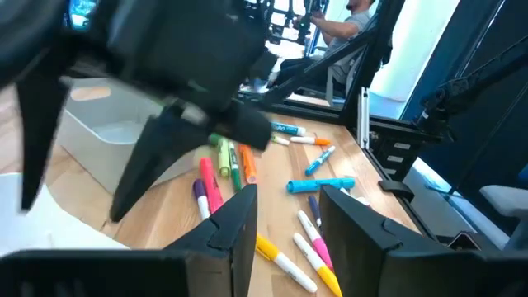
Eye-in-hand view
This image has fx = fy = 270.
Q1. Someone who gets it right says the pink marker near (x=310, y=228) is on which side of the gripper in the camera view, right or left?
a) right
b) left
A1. a

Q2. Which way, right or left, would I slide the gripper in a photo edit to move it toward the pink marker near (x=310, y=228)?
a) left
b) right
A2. b

